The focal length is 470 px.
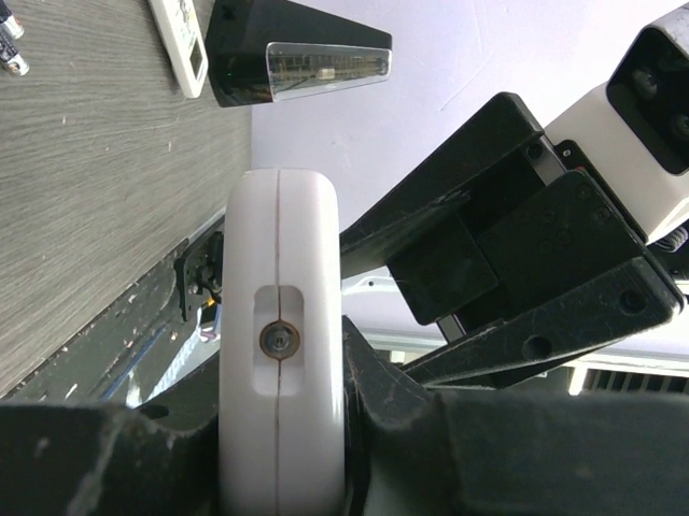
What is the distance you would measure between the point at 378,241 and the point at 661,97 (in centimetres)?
10.3

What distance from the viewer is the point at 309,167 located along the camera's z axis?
0.797 meters

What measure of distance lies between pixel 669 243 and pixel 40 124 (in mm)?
308

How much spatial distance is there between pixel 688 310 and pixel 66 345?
1.015m

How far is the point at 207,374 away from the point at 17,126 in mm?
201

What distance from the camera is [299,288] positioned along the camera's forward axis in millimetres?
59

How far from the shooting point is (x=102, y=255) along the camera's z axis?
303 mm

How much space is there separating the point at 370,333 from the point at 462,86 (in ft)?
1.555

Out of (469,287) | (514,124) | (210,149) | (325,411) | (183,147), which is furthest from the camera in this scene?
(210,149)

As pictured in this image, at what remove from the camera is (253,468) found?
0.055 m

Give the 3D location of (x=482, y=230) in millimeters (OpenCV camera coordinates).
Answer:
(57, -11, 198)

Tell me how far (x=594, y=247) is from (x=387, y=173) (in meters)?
0.642

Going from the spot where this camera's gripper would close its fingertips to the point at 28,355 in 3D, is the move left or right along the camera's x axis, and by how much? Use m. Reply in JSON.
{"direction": "left", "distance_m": 0.154}

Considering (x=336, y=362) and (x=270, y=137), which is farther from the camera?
(x=270, y=137)

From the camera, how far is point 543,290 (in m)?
0.187

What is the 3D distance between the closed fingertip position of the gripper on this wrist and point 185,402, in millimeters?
76

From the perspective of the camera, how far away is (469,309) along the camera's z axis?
20.8 cm

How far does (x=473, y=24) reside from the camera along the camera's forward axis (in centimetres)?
72.1

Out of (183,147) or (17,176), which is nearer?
(17,176)

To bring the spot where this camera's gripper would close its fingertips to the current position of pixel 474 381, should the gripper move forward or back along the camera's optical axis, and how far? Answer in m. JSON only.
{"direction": "forward", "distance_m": 0.044}

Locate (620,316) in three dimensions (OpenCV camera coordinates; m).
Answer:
(0.090, 0.019, 0.159)

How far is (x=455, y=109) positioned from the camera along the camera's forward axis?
0.762m

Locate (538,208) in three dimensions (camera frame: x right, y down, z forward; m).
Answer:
(0.074, -0.019, 0.183)

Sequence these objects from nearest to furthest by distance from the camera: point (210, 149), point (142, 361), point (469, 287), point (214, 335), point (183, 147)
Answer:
point (469, 287)
point (142, 361)
point (183, 147)
point (210, 149)
point (214, 335)

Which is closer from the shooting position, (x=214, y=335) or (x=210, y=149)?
(x=210, y=149)

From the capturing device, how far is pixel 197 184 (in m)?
0.492

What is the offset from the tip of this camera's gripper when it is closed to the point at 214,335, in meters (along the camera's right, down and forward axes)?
(-0.152, 0.082, 0.436)
